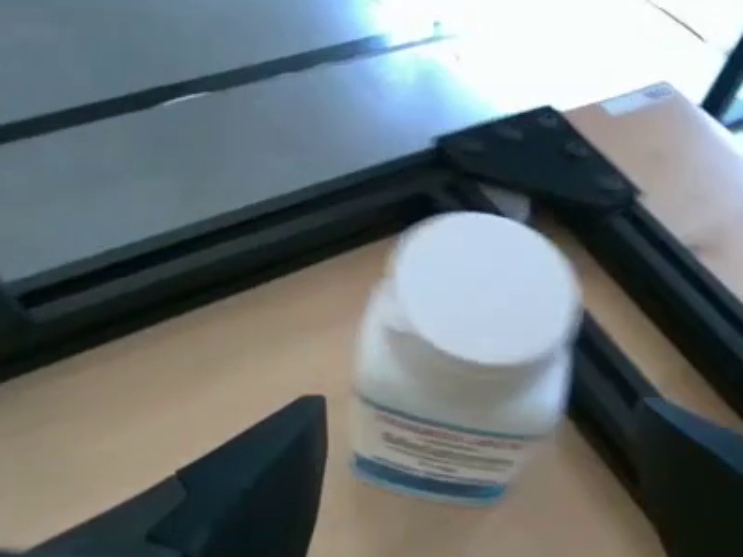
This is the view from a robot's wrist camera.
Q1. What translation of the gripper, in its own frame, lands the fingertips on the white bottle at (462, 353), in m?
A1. Left by 0.005 meters, then up by 0.008 meters, then forward by 0.010 meters.

